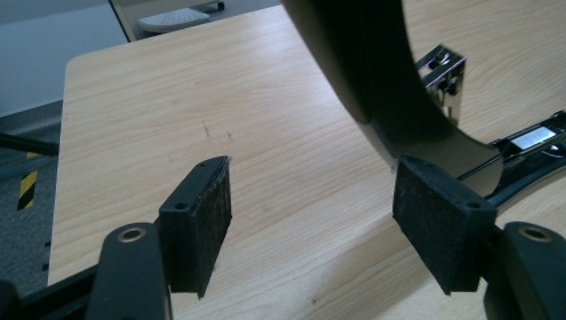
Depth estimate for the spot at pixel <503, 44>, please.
Around 396 millimeters.
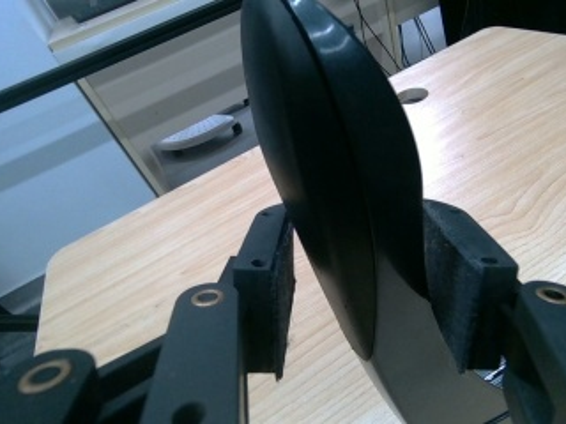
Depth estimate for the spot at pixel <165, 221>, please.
Around 513 millimeters.
